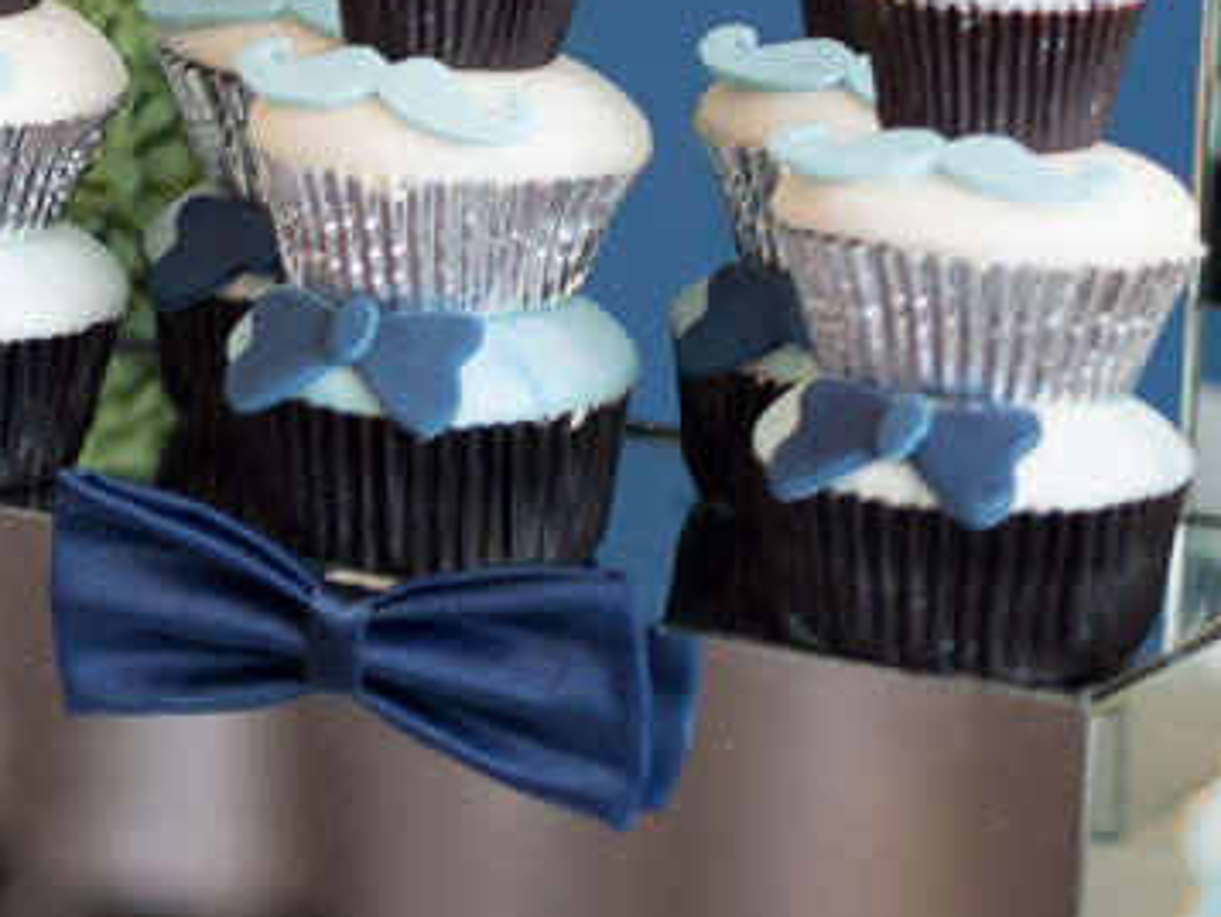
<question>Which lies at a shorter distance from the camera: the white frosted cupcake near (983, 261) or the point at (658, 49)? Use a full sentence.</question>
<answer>Of the two, the white frosted cupcake near (983, 261) and the point at (658, 49), the one nearest the camera is the white frosted cupcake near (983, 261).</answer>
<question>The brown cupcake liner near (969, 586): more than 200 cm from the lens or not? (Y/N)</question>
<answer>N</answer>
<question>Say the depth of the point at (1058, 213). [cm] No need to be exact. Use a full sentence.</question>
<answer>The point at (1058, 213) is at a depth of 91 cm.</answer>
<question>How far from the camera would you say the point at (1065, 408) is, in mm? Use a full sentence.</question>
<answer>Relative to the camera, the point at (1065, 408) sits at a depth of 916 mm.</answer>
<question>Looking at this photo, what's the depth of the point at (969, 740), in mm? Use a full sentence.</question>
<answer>The distance from the camera to the point at (969, 740) is 910 mm.</answer>
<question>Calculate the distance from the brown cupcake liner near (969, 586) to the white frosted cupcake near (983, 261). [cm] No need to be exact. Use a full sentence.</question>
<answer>The actual distance between the brown cupcake liner near (969, 586) and the white frosted cupcake near (983, 261) is close to 5 cm.</answer>
